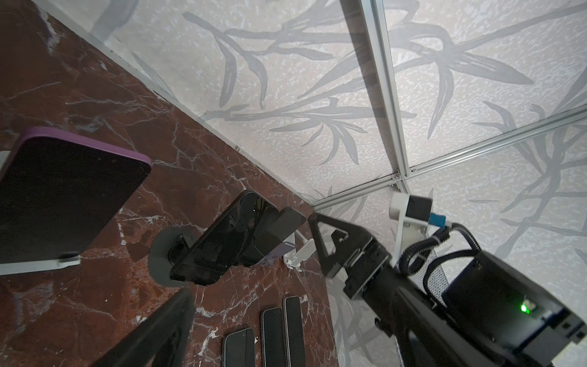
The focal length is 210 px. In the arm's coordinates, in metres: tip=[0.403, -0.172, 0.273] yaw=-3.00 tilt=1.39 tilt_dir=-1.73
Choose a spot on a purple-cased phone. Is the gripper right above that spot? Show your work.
Purple-cased phone: pixel (70, 177)
Spot straight below the gripper: (54, 350)
Offset right in the picture ≈ -0.081 m (as if seen from straight overhead; perspective puts the point's pixel right of the landing spot)
Offset up in the picture ≈ 0.076 m
Picture right, in the arm's axes = (cos(yaw), sin(yaw)) = (cos(-3.00), sin(-3.00)) = (-0.990, -0.141)
Picture up, in the arm's axes = (-sin(yaw), cos(yaw)) = (0.141, -0.990)
Move = offset right × picture right + offset up × picture up = -0.081 × (-0.990, -0.141) + 0.076 × (0.141, -0.990) = (0.091, -0.064) m
Goal = tip + move = (0.403, -0.172) + (0.091, -0.064) = (0.494, -0.236) m
Distance to move = √(0.091² + (-0.064)²) = 0.111 m
Lined up (within 0.02 m)? 0.111 ≥ 0.02, so no
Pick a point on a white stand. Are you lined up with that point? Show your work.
White stand: pixel (58, 263)
Spot straight below the gripper: (54, 350)
Offset right in the picture ≈ -0.040 m
Offset up in the picture ≈ 0.059 m
Picture right, in the arm's axes = (cos(yaw), sin(yaw)) = (cos(-3.00), sin(-3.00)) = (-0.990, -0.141)
Picture up, in the arm's axes = (-sin(yaw), cos(yaw)) = (0.141, -0.990)
Move = offset right × picture right + offset up × picture up = -0.040 × (-0.990, -0.141) + 0.059 × (0.141, -0.990) = (0.048, -0.053) m
Goal = tip + move = (0.403, -0.172) + (0.048, -0.053) = (0.451, -0.225) m
Distance to move = √(0.048² + (-0.053)²) = 0.072 m
Lined up (within 0.02 m)? 0.072 ≥ 0.02, so no
